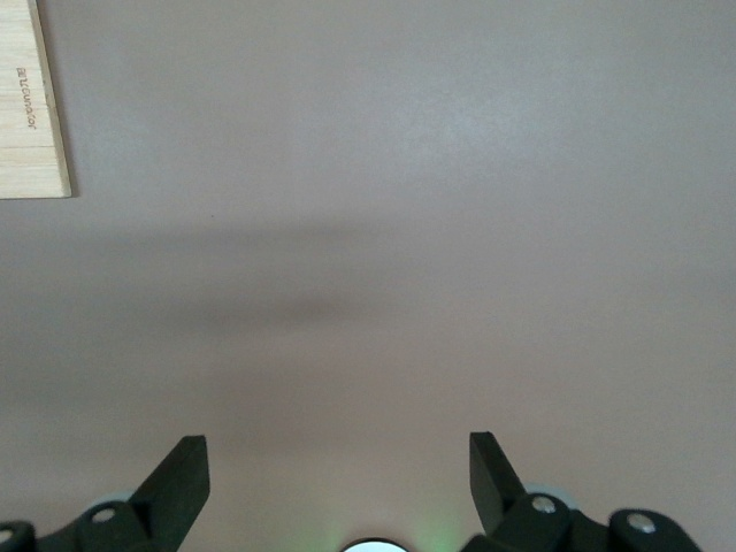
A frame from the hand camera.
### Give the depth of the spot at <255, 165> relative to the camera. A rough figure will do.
57 cm

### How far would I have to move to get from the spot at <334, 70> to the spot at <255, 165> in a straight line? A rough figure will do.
15 cm

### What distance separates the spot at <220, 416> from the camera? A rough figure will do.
65 cm

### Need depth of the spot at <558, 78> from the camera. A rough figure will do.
53 cm

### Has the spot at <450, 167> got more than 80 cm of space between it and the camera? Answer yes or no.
no

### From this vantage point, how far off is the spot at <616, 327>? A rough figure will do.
60 cm

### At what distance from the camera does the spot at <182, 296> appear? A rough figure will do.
61 cm

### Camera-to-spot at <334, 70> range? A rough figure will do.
54 cm

